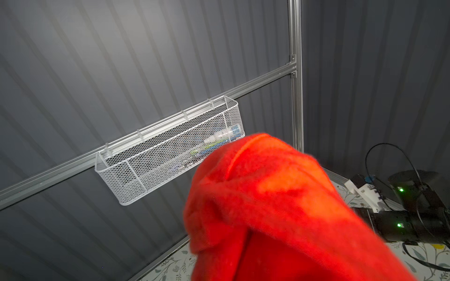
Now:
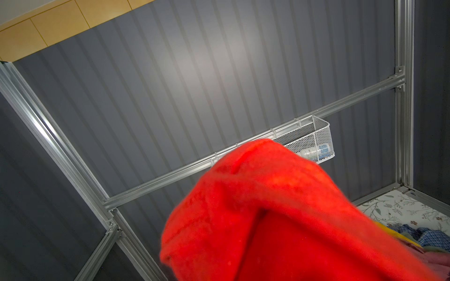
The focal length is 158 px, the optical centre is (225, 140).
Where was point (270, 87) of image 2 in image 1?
[175, 59]
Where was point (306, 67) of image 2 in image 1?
[215, 41]
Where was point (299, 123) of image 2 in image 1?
[212, 103]
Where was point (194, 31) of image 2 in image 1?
out of view
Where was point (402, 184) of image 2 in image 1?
hidden
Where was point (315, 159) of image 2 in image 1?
[227, 140]
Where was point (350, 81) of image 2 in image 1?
[257, 64]
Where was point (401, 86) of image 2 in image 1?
[294, 72]
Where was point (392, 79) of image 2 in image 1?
[288, 66]
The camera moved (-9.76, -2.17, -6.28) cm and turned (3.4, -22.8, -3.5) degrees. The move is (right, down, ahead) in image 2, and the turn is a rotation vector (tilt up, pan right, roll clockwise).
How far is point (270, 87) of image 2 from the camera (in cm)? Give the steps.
In image 1: (175, 59)
Lens distortion: small, but non-square pixels can throw off triangulation
Depth ≈ 54.9 cm
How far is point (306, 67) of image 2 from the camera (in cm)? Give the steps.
In image 1: (215, 41)
Lens distortion: small, but non-square pixels can throw off triangulation
Depth ≈ 54.5 cm
